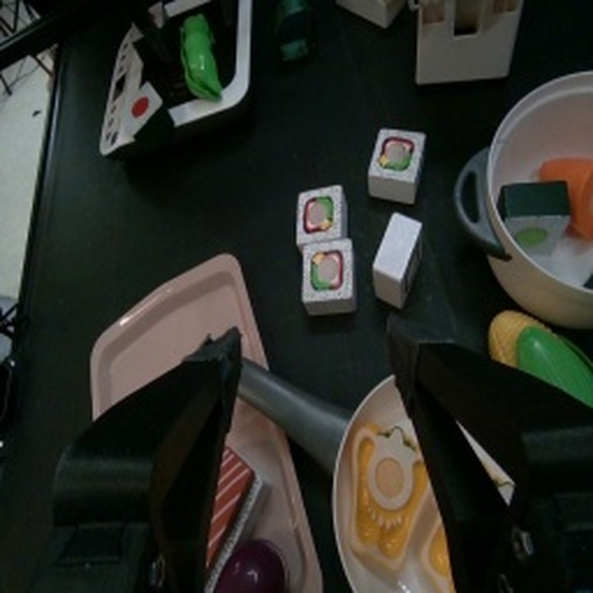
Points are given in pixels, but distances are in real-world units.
Say how far the point at (119,86) is from the point at (531,140). Tell me briefly.
=> It's about 41.2 centimetres.
What is the depth value of the point at (179,306)? Tell me briefly.
=> Roughly 31.5 centimetres from the viewpoint.
What is the depth value of the point at (172,269)? Tell me briefly.
=> I'd estimate 33.2 centimetres.
What's the distance from my viewpoint to the point at (445,72)? Tell me briefly.
=> It's roughly 30.8 centimetres from the lens.
